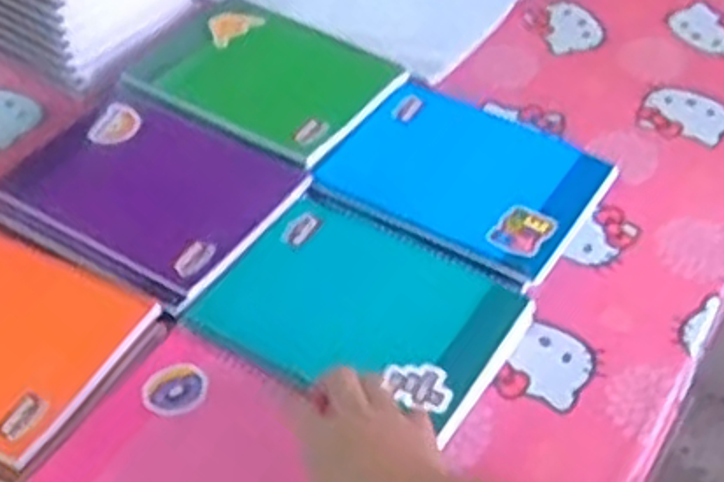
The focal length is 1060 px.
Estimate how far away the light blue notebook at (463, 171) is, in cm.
82.8
